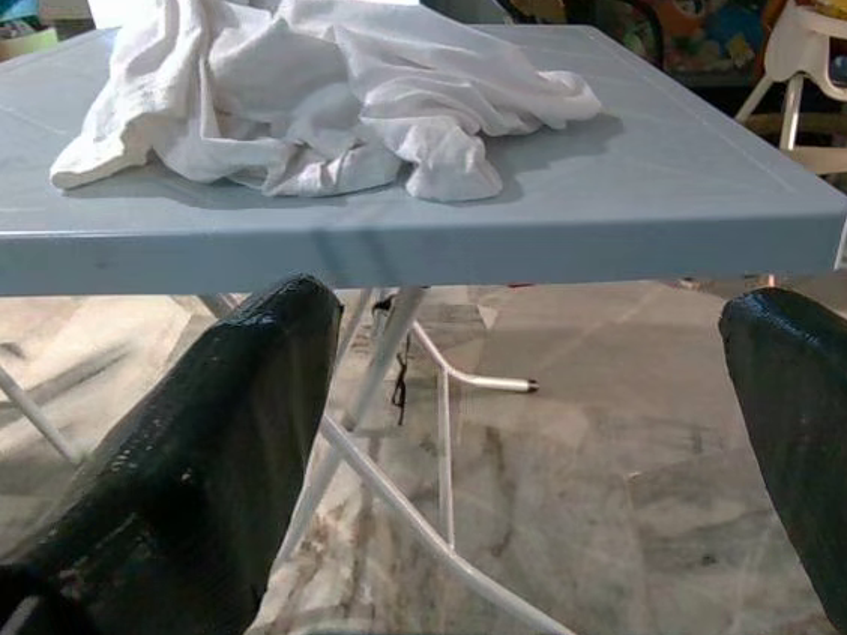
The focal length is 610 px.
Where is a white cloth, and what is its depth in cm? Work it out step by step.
Location: (262, 83)
Endpoints: (111, 71), (587, 86)
Apparent span = sqrt((587 - 111)^2 + (86 - 71)^2) = 476 px
Actual span: about 34.1 cm
Distance from the camera = focal length * actual span / apparent span = 610 * 34.1 / 476 = 43.7 cm
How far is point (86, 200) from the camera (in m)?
0.38
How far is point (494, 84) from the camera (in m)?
0.45
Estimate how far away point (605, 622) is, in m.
0.87
